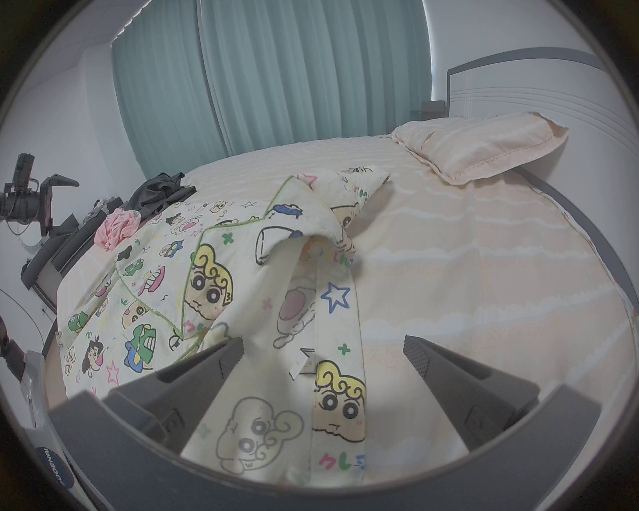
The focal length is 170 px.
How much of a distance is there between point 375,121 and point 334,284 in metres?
1.517

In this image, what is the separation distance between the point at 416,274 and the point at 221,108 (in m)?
1.836

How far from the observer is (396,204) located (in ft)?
0.744

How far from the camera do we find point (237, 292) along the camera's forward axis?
0.326 feet

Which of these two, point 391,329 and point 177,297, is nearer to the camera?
point 391,329

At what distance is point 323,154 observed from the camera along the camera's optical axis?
0.551 m

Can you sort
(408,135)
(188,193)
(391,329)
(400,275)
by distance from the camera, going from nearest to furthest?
(391,329) → (400,275) → (188,193) → (408,135)

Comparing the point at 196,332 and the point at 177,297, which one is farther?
the point at 177,297

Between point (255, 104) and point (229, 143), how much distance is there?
0.428 metres

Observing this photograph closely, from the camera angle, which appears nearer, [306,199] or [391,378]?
[391,378]

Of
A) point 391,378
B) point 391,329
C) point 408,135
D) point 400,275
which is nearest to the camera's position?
point 391,378

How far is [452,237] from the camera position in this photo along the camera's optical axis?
167 mm

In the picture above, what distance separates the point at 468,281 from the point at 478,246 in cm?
7.1

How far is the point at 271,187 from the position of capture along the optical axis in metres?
0.350

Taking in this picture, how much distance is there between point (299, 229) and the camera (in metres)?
0.100

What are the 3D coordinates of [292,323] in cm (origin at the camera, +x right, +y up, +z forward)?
(-1.8, -4.7, 11.5)

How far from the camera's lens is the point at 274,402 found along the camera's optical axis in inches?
3.01

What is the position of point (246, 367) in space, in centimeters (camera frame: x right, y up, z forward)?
(-4.4, -6.8, 8.9)

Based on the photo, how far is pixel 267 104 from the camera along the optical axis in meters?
1.071

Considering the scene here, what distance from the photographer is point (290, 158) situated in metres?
0.581

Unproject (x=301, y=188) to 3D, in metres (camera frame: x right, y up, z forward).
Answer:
(-0.014, 0.051, 0.128)

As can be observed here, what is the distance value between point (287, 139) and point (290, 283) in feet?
4.987

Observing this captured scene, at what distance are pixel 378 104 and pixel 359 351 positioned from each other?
158.1 centimetres
